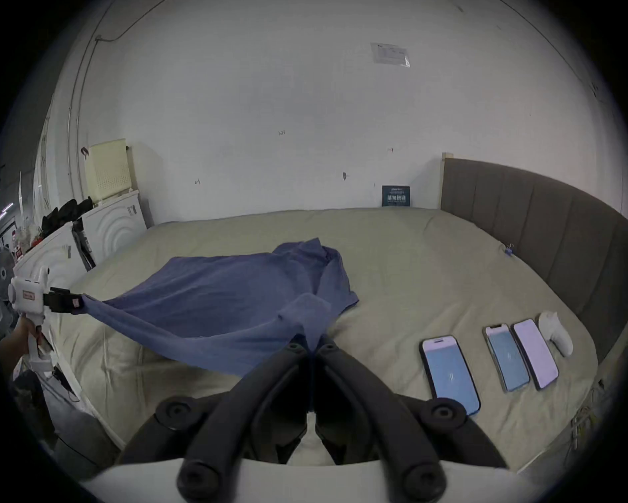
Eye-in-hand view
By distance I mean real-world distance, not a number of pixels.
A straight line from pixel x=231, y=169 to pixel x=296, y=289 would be 99.7 cm long.
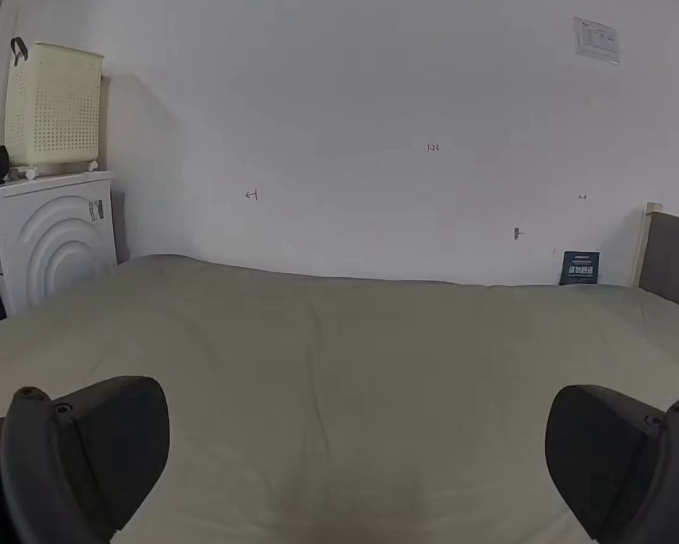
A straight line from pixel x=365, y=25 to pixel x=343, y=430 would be 117.0 cm long.
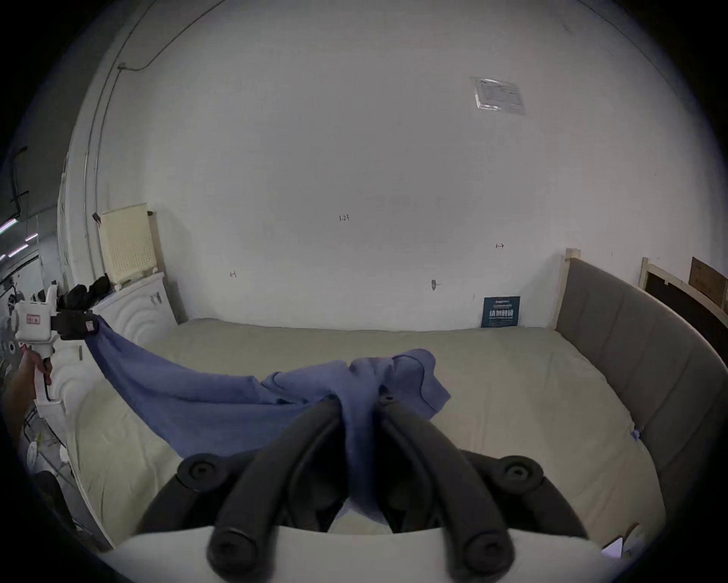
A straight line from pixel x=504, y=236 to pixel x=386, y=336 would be 61.5 cm long.
